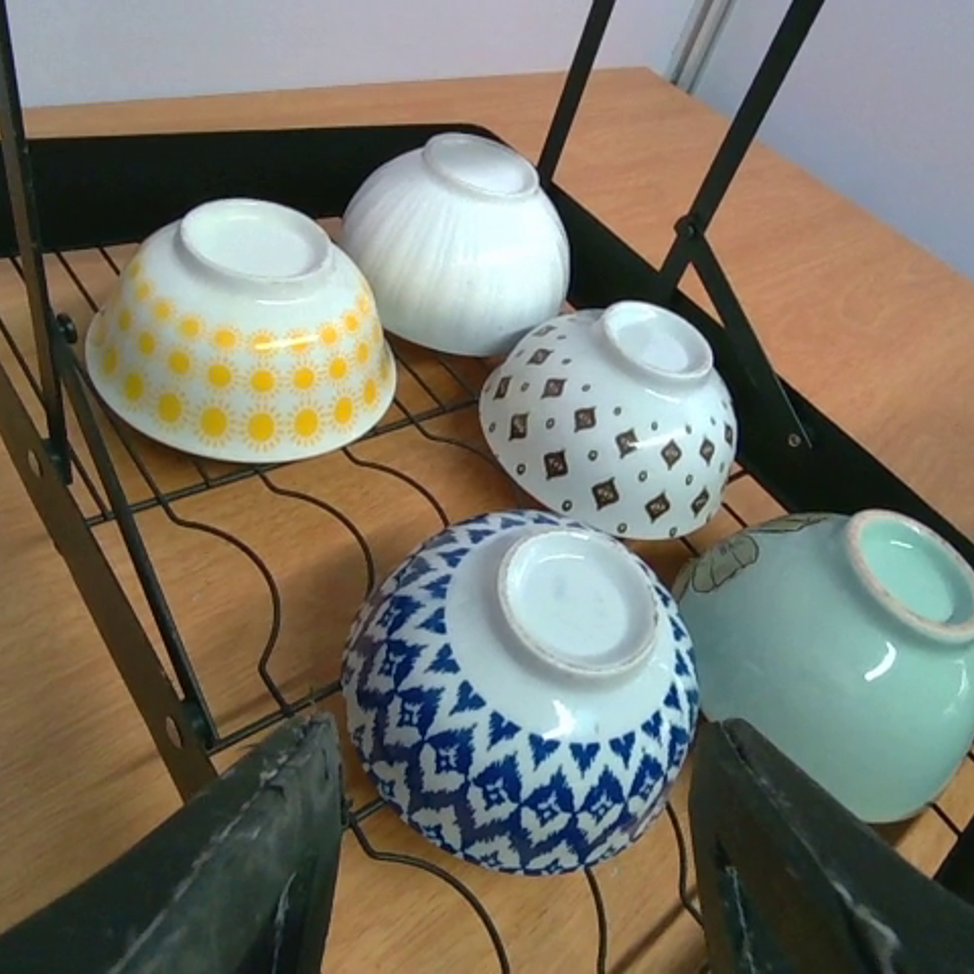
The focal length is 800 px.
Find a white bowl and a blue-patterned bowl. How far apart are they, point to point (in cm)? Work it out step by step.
White bowl: at (609, 421), depth: about 30.2 cm
Blue-patterned bowl: at (520, 684), depth: about 21.0 cm
Gap across the image: about 8.4 cm
Depth gap = 30.2 - 21.0 = 9.2 cm
Total distance = sqrt(gap across the image^2 + depth gap^2) = sqrt(8.4^2 + 9.2^2) = 12.5 cm
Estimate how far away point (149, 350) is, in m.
0.28
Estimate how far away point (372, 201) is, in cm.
35.7
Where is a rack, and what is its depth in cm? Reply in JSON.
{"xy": [27, 224], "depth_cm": 17.2}
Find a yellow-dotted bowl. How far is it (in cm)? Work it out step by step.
Location: (236, 345)
Edge pixels: (143, 244), (343, 445)
Size in the image = sqrt((343 - 143)^2 + (445 - 244)^2) = 284 px
Actual size: about 10.1 cm
Depth = focal length * actual size / size in the image = 800 * 10.1 / 284 = 28.5 cm
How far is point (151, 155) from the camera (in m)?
0.34
